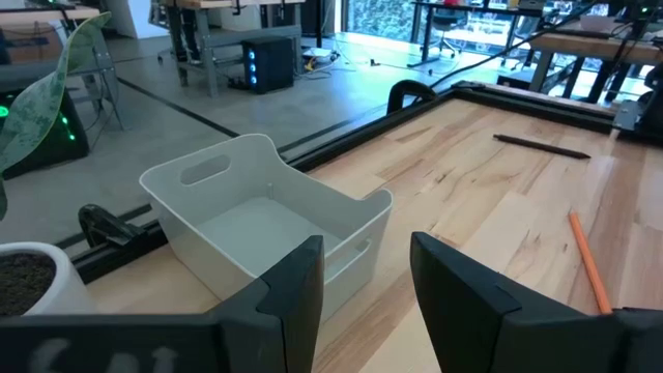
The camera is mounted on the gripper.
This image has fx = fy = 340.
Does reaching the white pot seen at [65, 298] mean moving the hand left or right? left
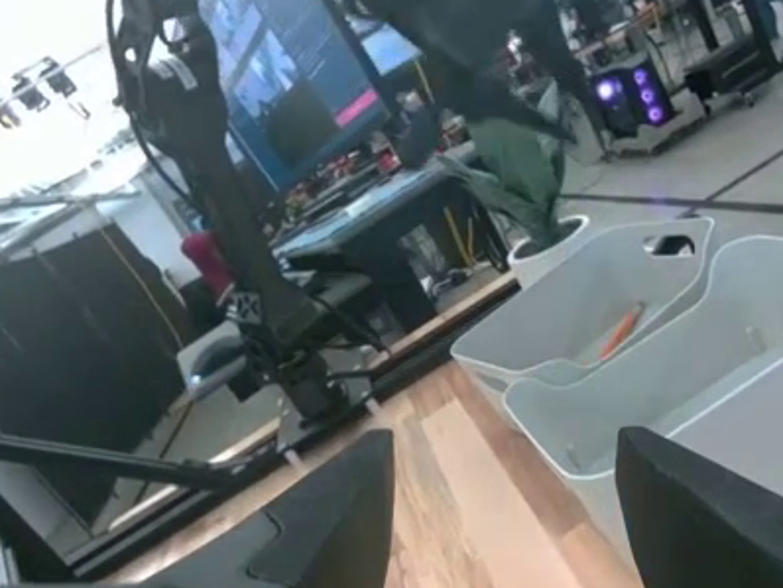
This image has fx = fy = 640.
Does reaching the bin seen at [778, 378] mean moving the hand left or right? right
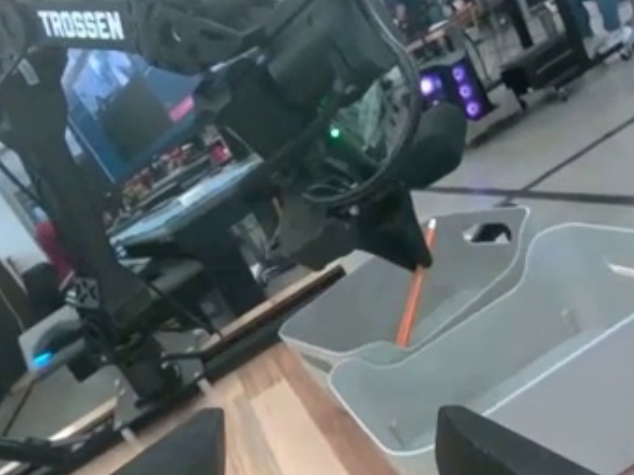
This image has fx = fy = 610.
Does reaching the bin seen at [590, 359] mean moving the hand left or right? right
